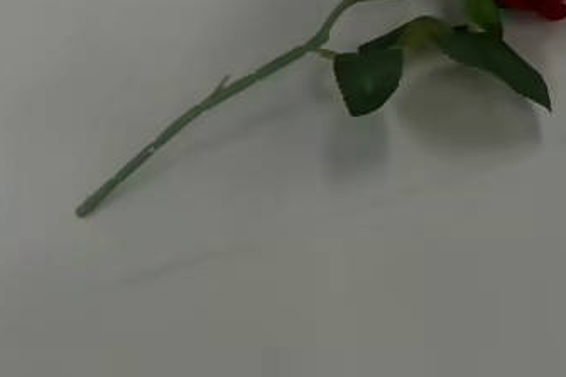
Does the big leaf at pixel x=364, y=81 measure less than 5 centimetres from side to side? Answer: yes
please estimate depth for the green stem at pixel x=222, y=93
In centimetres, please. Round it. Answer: I'd estimate 37 centimetres.
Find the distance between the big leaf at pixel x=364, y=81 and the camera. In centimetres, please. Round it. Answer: Approximately 30 centimetres.
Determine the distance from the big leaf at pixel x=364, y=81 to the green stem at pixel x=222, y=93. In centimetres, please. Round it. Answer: 10 centimetres
